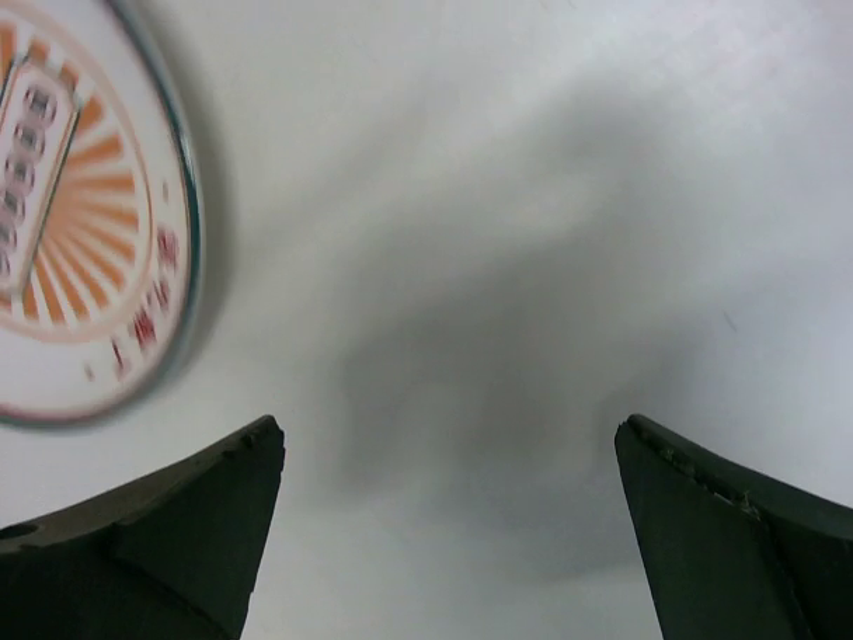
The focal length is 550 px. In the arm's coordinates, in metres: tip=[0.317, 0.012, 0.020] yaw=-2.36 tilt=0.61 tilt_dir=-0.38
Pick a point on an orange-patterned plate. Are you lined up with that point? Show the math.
Orange-patterned plate: pixel (101, 225)
Spot straight below the gripper: (466, 393)
Gap right in the picture ≈ -0.129 m
Gap up in the picture ≈ 0.052 m
Picture right, in the arm's axes = (cos(yaw), sin(yaw)) = (cos(-2.36), sin(-2.36)) = (-0.710, -0.704)
Picture up, in the arm's axes = (-sin(yaw), cos(yaw)) = (0.704, -0.710)
Move = gap right · picture right + gap up · picture up = -0.129 · (-0.710, -0.704) + 0.052 · (0.704, -0.710) = (0.128, 0.054) m
Target = tip + move = (0.317, 0.012) + (0.128, 0.054) = (0.445, 0.066) m
Distance to move = √(0.128² + 0.054²) = 0.139 m
Lined up (within 0.02 m)? 0.139 ≥ 0.02, so no
